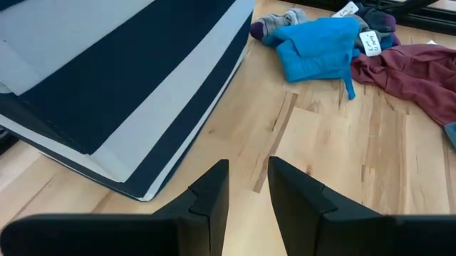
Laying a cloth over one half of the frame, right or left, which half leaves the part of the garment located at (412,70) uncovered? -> left
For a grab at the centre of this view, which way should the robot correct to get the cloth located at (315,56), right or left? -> right
